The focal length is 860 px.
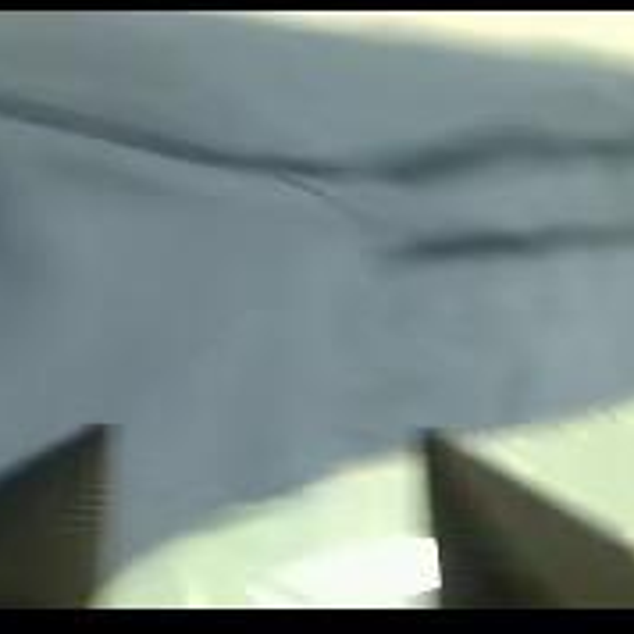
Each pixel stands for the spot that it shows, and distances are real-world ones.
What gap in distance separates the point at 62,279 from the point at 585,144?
22.4cm

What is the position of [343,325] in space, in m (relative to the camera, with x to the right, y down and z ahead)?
(0.010, 0.003, 0.315)

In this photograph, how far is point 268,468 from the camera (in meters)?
0.310

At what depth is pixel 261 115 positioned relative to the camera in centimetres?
27.9

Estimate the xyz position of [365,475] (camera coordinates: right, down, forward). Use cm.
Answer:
(1.9, 6.2, 33.5)

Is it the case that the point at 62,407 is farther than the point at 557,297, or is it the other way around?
the point at 557,297

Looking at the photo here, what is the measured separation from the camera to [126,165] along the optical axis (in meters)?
0.259

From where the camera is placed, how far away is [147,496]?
28.6 cm

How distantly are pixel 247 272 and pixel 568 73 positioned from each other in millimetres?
160

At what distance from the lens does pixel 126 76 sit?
253 millimetres

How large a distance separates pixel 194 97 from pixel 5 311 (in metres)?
0.087

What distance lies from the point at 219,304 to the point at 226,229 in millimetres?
25

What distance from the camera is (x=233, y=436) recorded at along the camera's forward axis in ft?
0.983

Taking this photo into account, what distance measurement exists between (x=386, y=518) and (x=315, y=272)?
110 mm

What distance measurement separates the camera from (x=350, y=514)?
0.336m

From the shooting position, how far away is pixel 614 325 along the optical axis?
39.5 centimetres

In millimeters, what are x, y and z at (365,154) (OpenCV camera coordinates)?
(17, -57, 304)

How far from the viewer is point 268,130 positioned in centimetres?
28.2

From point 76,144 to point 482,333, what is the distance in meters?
0.182
